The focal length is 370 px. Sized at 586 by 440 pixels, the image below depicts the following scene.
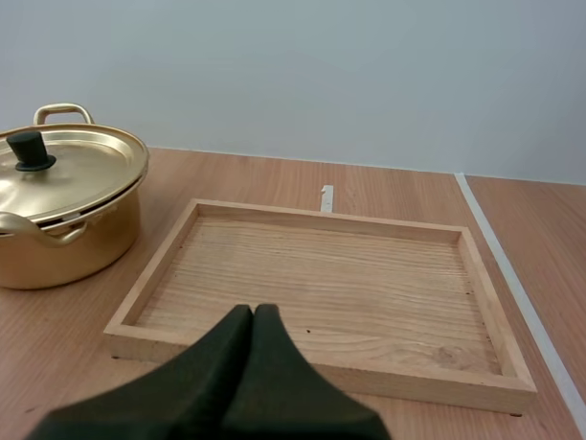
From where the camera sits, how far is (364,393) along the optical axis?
0.745 feet

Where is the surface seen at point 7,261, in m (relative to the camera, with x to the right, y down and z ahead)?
(-0.195, 0.028, 0.254)

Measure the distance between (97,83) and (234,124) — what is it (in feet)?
0.58

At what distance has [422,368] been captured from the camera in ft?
0.72

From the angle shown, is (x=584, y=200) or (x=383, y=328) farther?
(x=584, y=200)

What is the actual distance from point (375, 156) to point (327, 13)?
6.82 inches

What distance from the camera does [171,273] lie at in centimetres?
29.6

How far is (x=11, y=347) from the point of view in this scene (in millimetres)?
248

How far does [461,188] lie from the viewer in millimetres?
438

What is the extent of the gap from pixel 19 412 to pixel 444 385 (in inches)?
9.68

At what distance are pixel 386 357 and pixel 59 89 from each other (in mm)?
496

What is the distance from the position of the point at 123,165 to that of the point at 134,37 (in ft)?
0.66

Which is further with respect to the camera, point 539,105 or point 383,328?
point 539,105

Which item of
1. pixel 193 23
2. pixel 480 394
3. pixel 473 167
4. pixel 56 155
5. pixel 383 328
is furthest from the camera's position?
pixel 473 167

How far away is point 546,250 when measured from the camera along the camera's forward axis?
346 millimetres

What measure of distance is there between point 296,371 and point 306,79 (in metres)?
0.40

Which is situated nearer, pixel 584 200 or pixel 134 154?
pixel 134 154

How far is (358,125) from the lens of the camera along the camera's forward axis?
44.9 cm

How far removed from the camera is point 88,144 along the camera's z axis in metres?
0.34

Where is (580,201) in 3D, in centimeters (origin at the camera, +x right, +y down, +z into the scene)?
(33.3, -2.1, 42.0)

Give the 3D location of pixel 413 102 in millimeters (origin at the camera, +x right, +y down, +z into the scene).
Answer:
(139, -136, 425)

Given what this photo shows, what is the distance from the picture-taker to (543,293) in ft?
0.98

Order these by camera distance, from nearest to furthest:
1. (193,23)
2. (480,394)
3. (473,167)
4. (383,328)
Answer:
(480,394) → (383,328) → (193,23) → (473,167)
